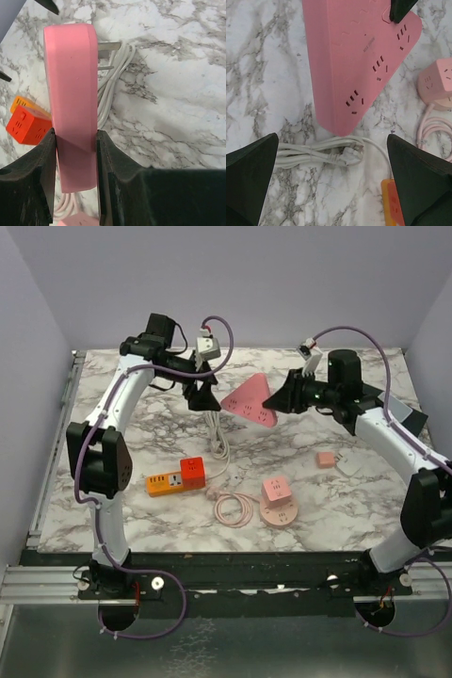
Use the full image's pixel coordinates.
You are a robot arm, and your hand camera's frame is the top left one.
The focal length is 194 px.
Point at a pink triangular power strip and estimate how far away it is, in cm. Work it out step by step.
Position in the image: (69, 88)
Opposite edges: (50, 109), (97, 107)
Apparent size = √((97 - 50)² + (109 - 107)²) = 47 px
Actual size ≈ 3.1 cm
Distance = focal length × actual size / apparent size = 194 × 3.1 / 47 = 12.8 cm
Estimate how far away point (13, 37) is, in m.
0.61
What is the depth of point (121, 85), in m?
0.37
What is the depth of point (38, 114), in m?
0.39
